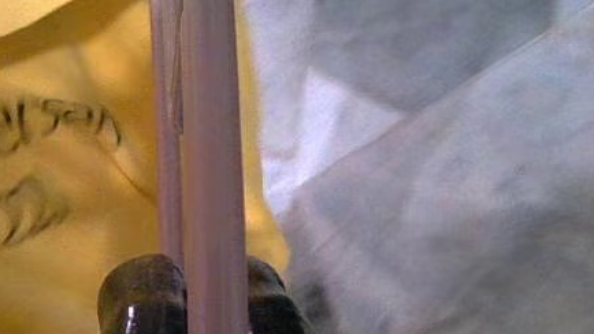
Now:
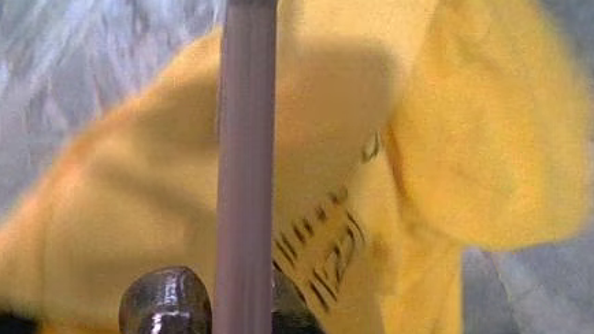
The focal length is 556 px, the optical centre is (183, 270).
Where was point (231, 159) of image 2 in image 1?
moved
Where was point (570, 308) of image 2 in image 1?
[361, 253]
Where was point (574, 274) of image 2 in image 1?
[364, 222]
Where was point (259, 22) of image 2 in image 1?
moved
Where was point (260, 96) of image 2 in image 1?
moved
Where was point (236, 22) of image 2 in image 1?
moved
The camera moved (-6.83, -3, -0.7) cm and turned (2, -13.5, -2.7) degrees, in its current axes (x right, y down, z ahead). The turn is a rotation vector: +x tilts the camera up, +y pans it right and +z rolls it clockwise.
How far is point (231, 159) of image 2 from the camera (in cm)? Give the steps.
Match in image 1: it moved, so can't triangulate
Depth ~ 7.0 cm
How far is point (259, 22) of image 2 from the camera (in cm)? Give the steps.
Match in image 1: it moved, so can't triangulate
Depth ~ 7.0 cm
